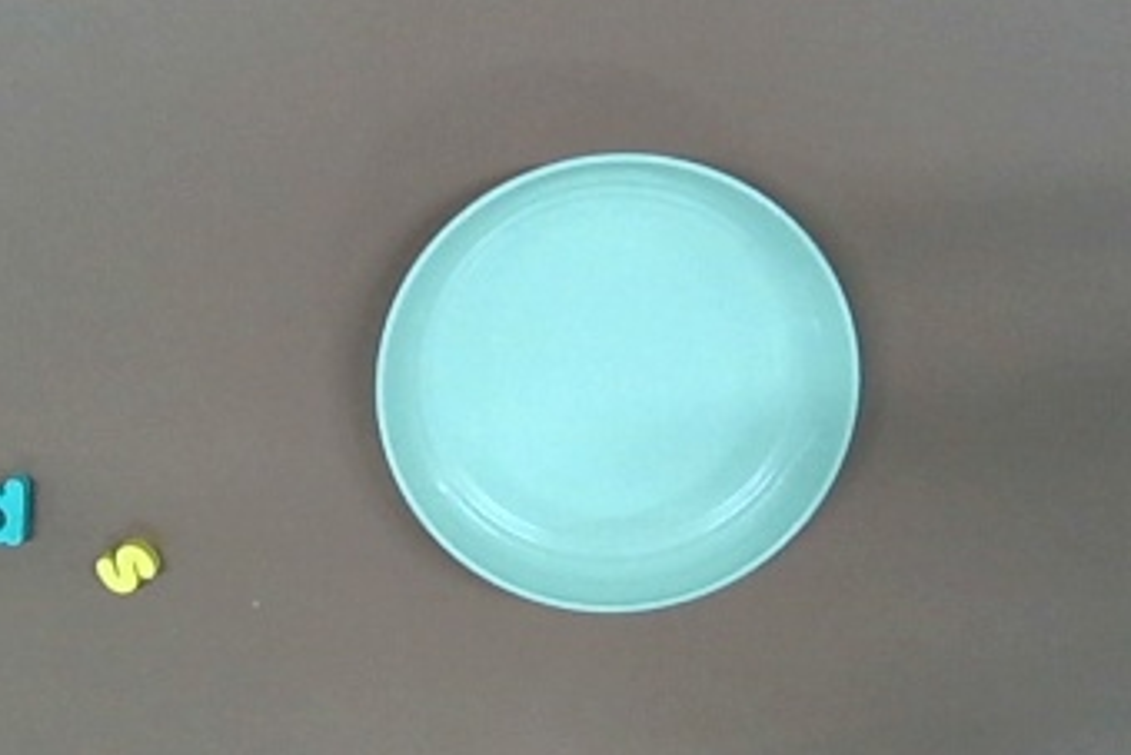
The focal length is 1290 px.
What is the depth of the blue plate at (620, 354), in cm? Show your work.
Real size ≈ 19.9 cm
Opposite edges: (377, 382), (859, 382)
Size in pixels = 859 − 377 = 482 px
Depth = focal length × real size / size in pixels = 1290 × 19.9 / 482 = 53.3 cm
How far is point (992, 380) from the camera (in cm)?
55.7
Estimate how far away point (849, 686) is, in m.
0.599
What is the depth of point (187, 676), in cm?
59.2
